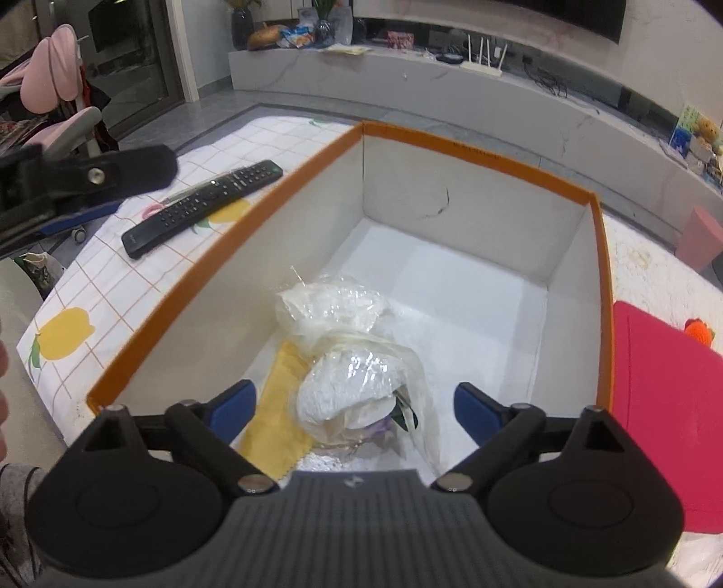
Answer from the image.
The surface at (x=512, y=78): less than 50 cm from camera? No.
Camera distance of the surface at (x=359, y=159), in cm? 28.5 cm.
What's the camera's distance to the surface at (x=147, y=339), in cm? 14.3 cm.
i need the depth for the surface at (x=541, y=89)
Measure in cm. 109.5 cm.
